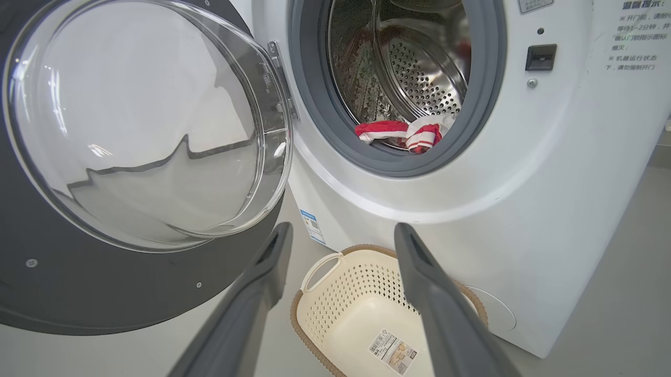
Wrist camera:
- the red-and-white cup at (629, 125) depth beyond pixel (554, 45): Not in this picture
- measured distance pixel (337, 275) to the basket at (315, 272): 2.4 inches
